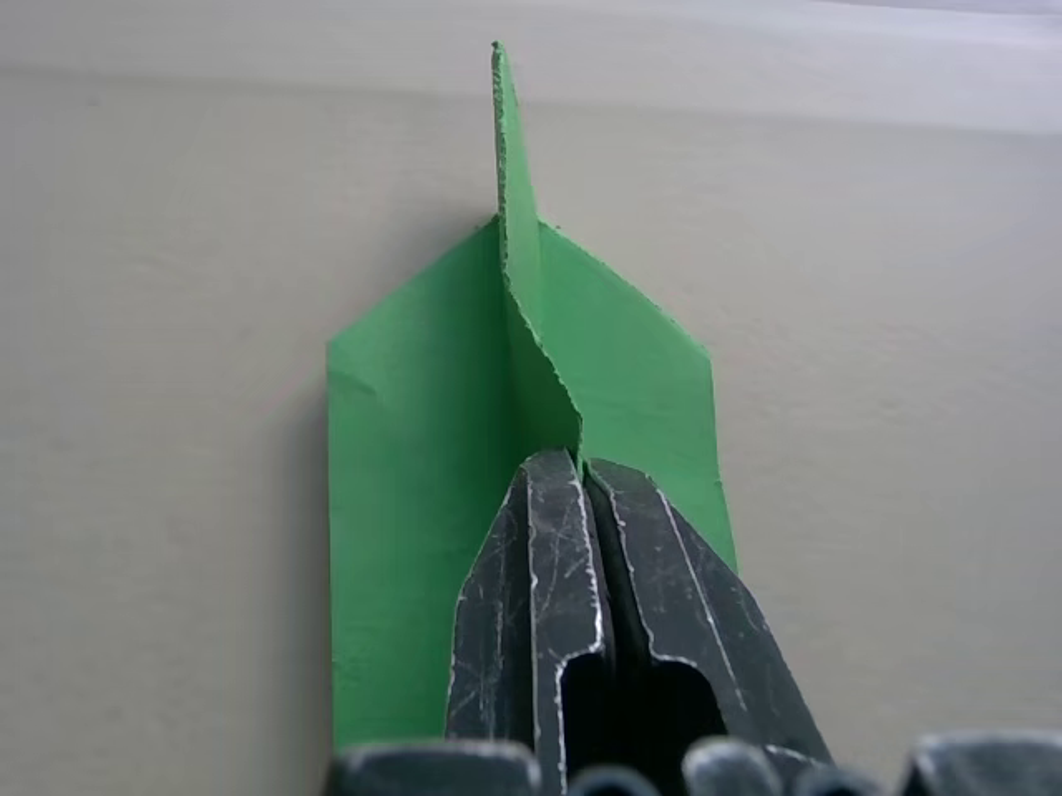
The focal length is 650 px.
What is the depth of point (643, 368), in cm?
13.5
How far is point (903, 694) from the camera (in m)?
0.112
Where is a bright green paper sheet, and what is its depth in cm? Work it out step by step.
Pixel: (477, 360)
Edge pixels: (328, 397), (711, 389)
Size in pixels = sqrt((711 - 328)**2 + (397 - 389)**2) = 383 px
Actual size ~ 7.7 cm
Distance = focal length * actual size / size in pixels = 650 * 7.7 / 383 = 13.1 cm
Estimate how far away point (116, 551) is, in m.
0.111
